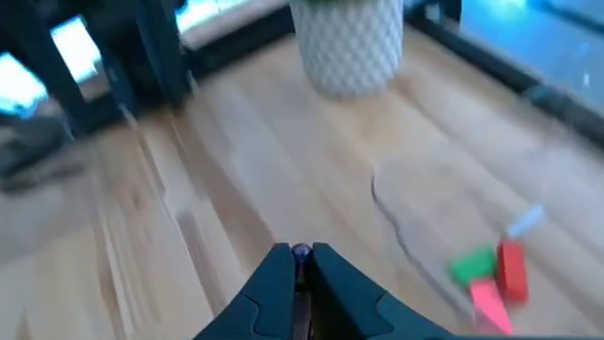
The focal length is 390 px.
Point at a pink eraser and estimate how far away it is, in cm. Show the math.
Location: (484, 292)
Edges: (479, 281), (498, 329)
Size in pixels = √((498 - 479)² + (329 - 281)²) = 52 px
Actual size ≈ 4.0 cm
Depth = focal length · actual size / size in pixels = 390 · 4.0 / 52 = 30.0 cm
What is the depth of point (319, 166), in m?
0.466
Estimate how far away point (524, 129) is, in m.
0.429
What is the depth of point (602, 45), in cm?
172.0
